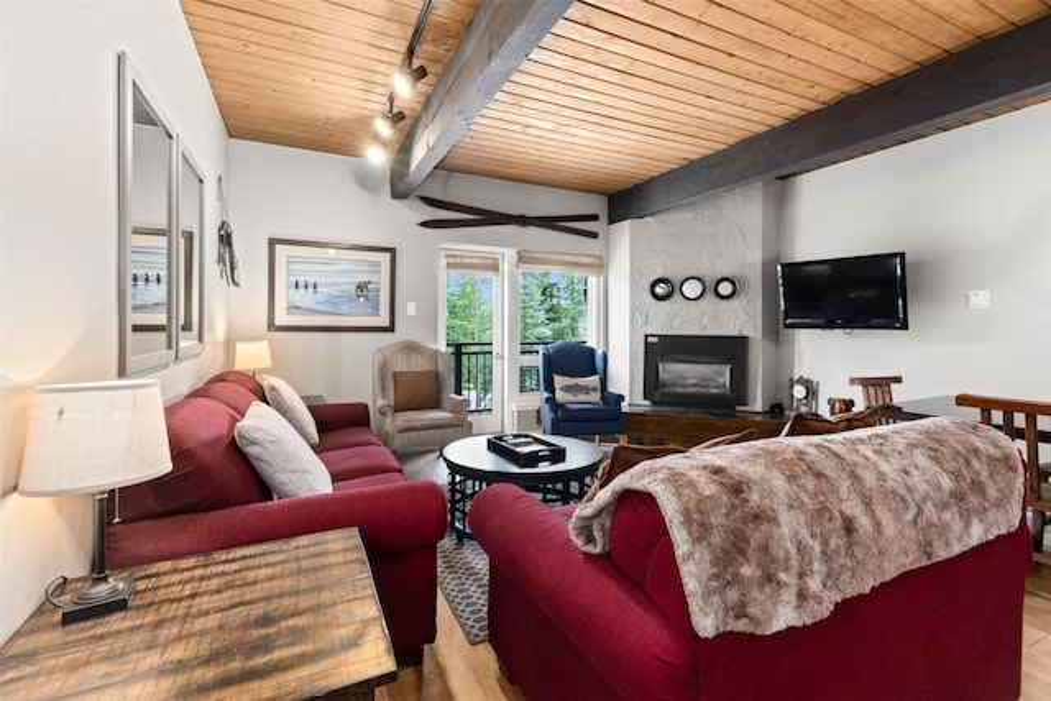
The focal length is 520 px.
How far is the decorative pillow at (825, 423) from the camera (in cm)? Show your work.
Edges: (784, 427), (881, 420)
Physical size ≈ 28.8 cm
Apparent size = √((881 − 784)² + (427 − 420)²) = 97 px
Distance = focal length × physical size ÷ apparent size = 520 × 28.8 ÷ 97 = 154.4 cm
